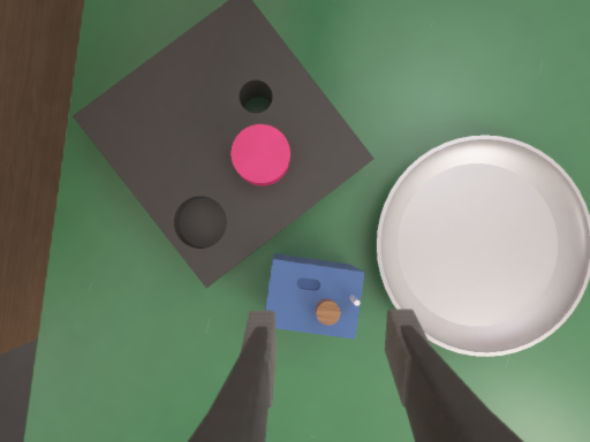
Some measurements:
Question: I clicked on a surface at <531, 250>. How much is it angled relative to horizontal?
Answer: Roughly 0°

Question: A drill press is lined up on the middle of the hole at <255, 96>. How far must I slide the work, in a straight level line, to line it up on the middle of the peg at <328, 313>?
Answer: Roughly 215 mm

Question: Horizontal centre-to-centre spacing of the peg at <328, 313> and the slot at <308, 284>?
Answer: Roughly 29 mm

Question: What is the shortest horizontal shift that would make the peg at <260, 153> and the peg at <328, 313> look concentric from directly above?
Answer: Roughly 156 mm

